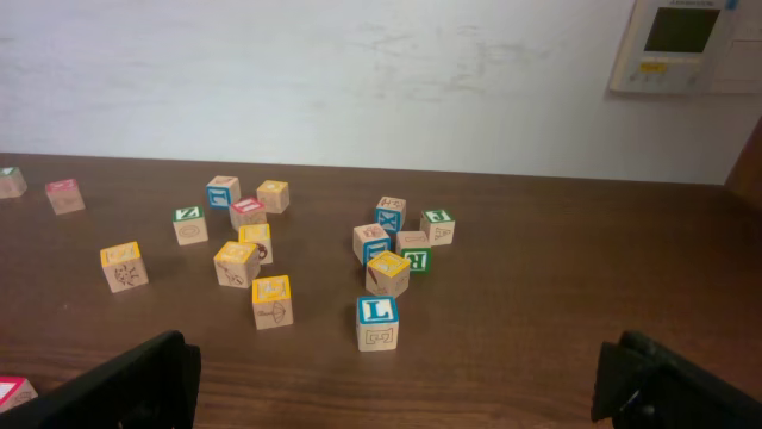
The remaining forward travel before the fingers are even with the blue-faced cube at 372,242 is 280 mm.
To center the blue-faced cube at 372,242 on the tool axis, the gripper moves 8 mm to the left and 123 mm down.
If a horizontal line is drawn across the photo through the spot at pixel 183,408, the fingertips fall above it.
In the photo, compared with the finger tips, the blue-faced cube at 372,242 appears higher.
